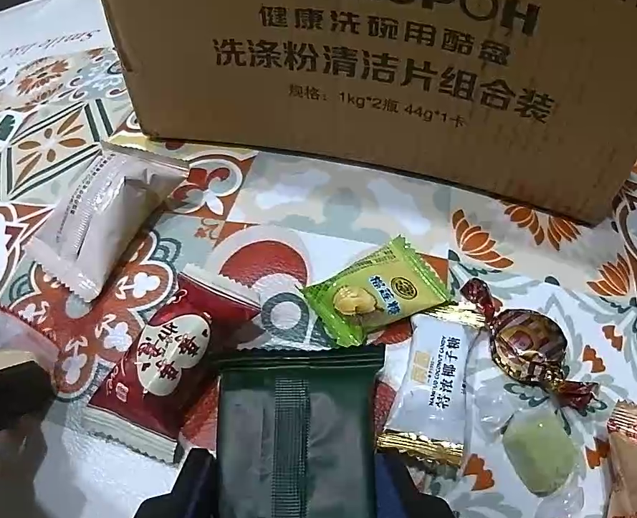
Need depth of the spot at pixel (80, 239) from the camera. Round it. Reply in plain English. Around 6 in.
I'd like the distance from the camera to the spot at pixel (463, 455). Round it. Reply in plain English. Looks like 5 in.
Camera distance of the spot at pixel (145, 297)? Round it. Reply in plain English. The spot at pixel (145, 297) sits about 6 in away.
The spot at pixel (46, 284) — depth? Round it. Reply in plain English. 6 in or so.
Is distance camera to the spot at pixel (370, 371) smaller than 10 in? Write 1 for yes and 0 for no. 1
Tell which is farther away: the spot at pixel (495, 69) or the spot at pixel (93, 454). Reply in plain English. That's the spot at pixel (495, 69).
